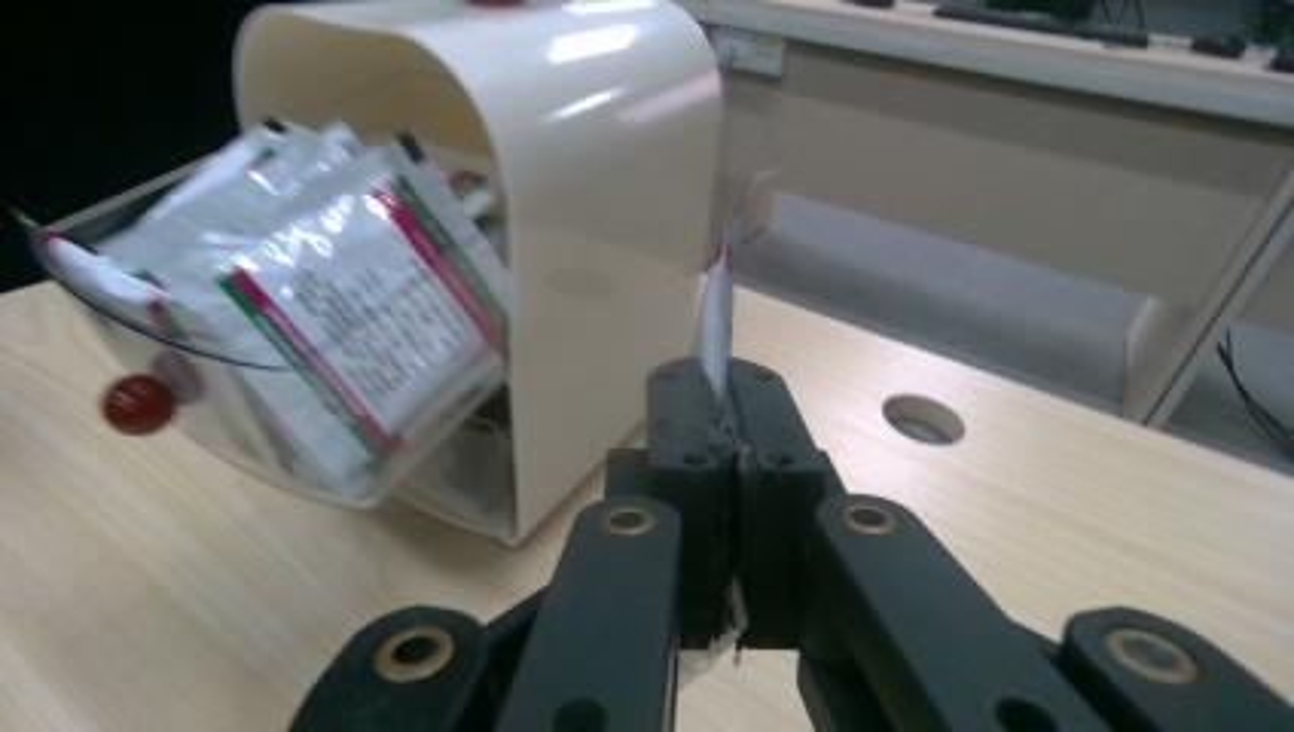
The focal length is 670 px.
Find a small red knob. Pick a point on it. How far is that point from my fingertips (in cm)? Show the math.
Where the fingertips would meet: pixel (698, 404), depth ≈ 11.2 cm
Small red knob: pixel (141, 398), depth ≈ 17.8 cm
Ahead = object depth − fingertip depth = 17.8 − 11.2 = 6.6 cm
Right of the fingertips ≈ -14.5 cm
Down from the fingertips ≈ 0.2 cm
Total distance = √(ahead² + right² + down²) = √(6.6² + (-14.5)² + 0.2²) = 15.9 cm
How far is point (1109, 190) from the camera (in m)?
1.253
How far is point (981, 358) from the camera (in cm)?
160.6
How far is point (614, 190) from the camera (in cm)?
24.4
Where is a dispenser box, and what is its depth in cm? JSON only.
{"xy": [553, 96], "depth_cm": 20.9}
